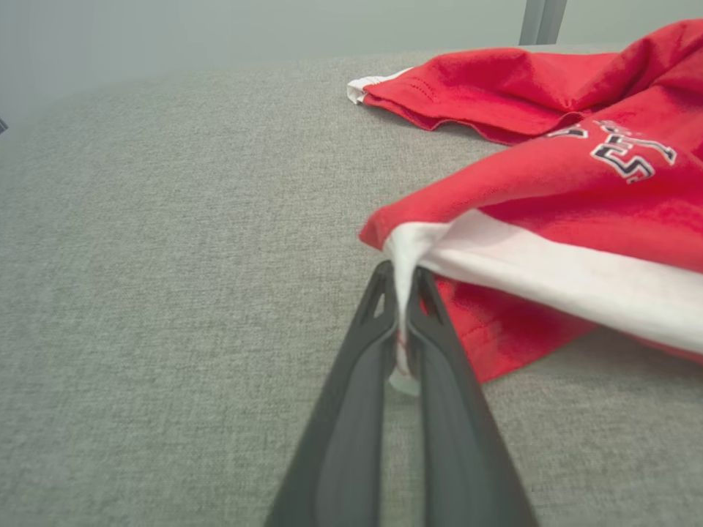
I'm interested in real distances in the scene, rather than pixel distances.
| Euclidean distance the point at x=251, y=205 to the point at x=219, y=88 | 13.2 cm |
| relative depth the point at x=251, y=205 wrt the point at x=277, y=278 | 2.8 cm |
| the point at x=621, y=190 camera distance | 11.7 cm |
